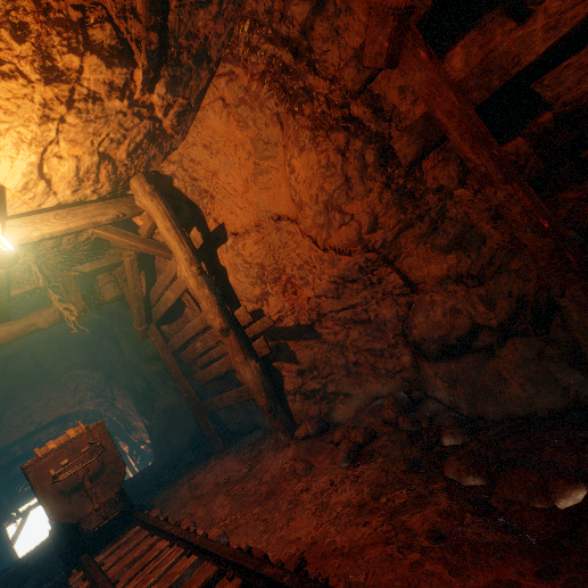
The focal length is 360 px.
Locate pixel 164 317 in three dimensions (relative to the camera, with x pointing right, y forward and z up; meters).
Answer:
(-2.67, 7.25, -0.49)

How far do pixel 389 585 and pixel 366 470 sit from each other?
1.52 metres

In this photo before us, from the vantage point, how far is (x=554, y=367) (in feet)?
9.60

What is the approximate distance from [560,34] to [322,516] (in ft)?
11.7

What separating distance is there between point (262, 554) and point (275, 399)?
2.33 meters

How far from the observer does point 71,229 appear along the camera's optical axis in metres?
4.64

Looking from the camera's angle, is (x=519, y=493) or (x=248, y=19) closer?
(x=519, y=493)

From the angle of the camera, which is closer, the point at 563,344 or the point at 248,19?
the point at 563,344

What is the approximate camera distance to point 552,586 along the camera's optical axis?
165cm

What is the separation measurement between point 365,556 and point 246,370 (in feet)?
9.85

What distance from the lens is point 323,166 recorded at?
3742mm

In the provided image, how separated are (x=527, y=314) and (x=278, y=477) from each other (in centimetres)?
312

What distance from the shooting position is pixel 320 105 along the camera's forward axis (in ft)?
11.7

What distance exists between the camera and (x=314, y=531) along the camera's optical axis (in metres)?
2.87

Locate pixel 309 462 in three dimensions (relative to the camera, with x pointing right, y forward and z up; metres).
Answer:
(0.16, 4.10, -1.88)

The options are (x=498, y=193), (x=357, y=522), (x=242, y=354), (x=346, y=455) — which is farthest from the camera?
(x=242, y=354)

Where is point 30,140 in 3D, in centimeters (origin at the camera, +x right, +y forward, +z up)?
(-263, 342, 153)

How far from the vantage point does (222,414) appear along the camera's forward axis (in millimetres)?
7994

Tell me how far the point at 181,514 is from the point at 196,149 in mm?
5204

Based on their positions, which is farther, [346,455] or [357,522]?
[346,455]

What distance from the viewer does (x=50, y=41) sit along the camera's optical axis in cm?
263

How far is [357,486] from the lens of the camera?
10.6ft

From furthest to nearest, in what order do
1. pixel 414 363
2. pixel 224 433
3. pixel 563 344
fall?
pixel 224 433 > pixel 414 363 > pixel 563 344
